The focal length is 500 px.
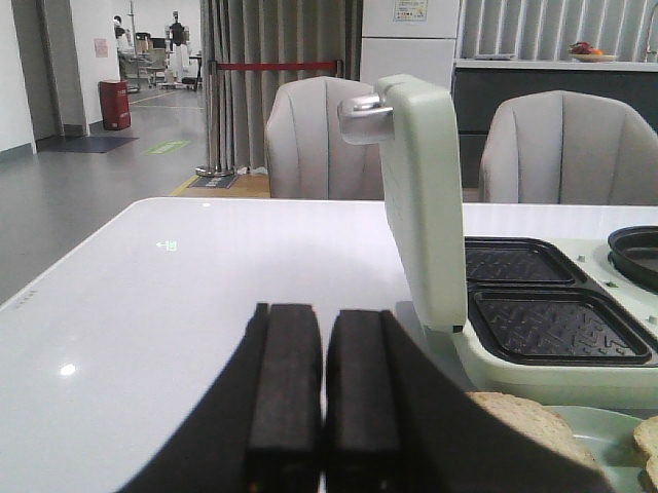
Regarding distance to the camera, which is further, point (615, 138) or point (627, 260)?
point (615, 138)

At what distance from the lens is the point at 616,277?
18.81 inches

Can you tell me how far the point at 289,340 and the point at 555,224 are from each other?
80.0cm

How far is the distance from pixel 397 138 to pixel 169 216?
56.5cm

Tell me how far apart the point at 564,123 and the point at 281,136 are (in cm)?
82.1

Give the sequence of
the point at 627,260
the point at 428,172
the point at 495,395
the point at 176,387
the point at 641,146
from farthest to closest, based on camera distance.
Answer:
the point at 641,146 → the point at 627,260 → the point at 176,387 → the point at 495,395 → the point at 428,172

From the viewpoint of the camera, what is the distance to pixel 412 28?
9.964 feet

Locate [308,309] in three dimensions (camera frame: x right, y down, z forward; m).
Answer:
(-0.005, 0.019, 0.109)

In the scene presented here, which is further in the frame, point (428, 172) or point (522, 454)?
point (428, 172)

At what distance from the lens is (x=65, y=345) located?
0.469 m

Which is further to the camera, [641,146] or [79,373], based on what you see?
[641,146]

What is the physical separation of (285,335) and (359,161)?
165.6cm

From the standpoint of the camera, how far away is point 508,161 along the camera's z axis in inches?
51.26

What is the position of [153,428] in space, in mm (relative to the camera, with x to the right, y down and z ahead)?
(-128, 149, 370)

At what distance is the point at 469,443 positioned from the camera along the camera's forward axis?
0.225 feet

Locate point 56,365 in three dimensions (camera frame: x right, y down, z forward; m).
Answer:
(-0.237, 0.123, 0.440)

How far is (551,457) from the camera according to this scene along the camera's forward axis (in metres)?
0.066

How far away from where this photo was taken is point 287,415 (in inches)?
3.07

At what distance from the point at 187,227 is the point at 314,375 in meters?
0.712

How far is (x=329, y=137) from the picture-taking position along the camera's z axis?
1735mm

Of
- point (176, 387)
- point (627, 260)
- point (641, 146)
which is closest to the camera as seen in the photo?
point (176, 387)

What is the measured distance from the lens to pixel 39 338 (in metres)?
0.480

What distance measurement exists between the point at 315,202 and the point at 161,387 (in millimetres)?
521
